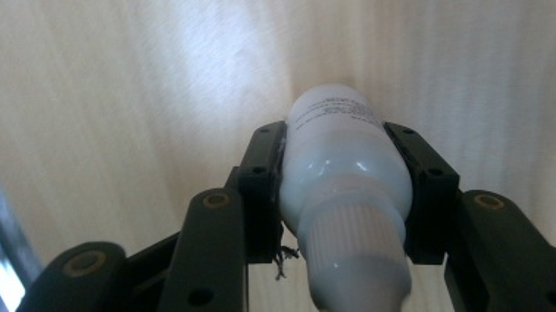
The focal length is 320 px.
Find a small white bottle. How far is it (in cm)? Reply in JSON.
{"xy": [346, 189], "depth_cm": 6.9}
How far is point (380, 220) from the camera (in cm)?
6.4
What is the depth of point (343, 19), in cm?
11.4
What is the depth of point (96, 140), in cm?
13.6
